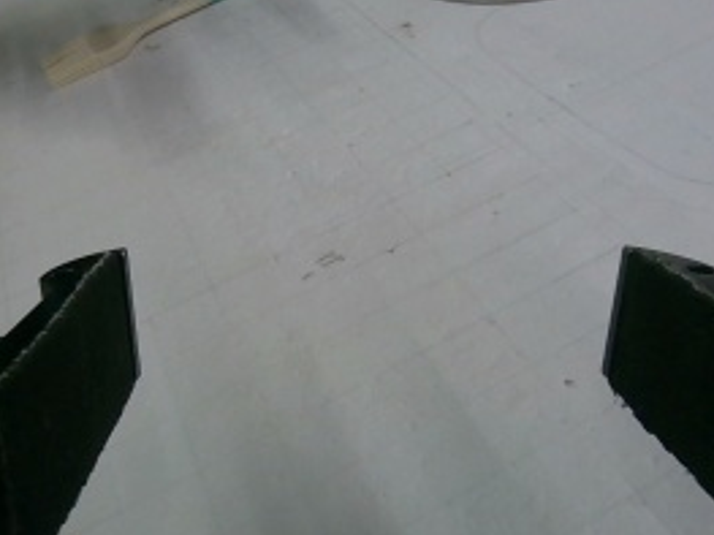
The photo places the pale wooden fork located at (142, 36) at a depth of 32.0 centimeters.
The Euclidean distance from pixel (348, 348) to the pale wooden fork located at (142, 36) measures 23.9 centimeters.
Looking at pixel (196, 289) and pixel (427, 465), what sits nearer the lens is pixel (427, 465).
